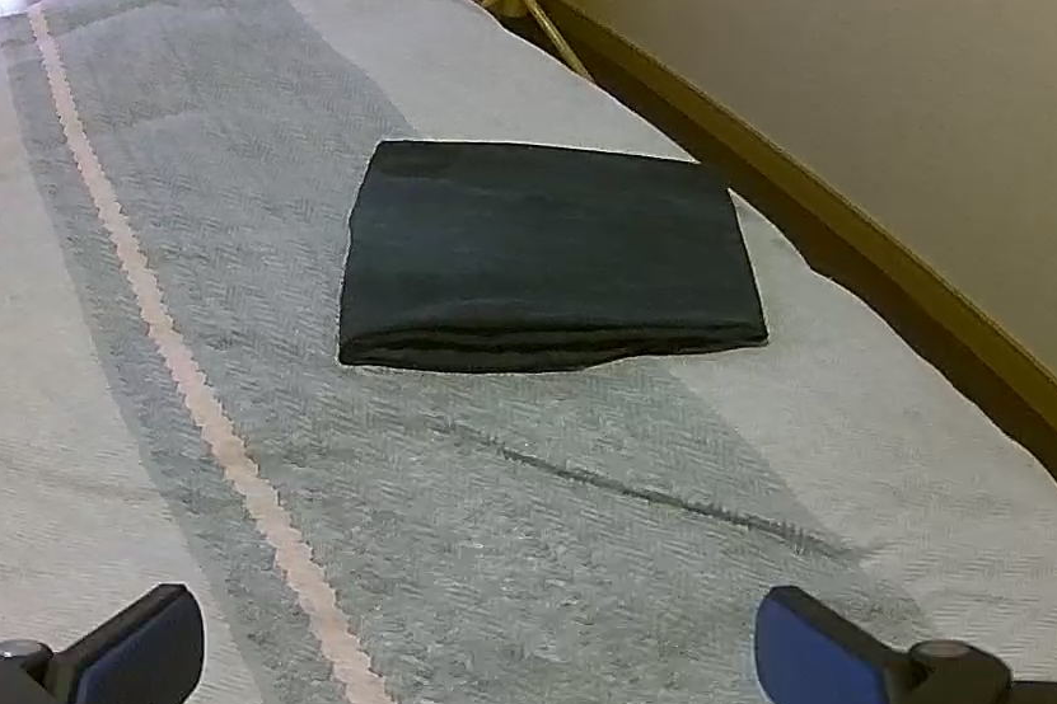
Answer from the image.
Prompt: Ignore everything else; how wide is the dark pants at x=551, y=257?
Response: 368 millimeters

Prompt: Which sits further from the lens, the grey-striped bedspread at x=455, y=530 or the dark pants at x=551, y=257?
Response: the dark pants

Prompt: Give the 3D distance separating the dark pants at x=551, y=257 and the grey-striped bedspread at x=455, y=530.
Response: 281 millimeters

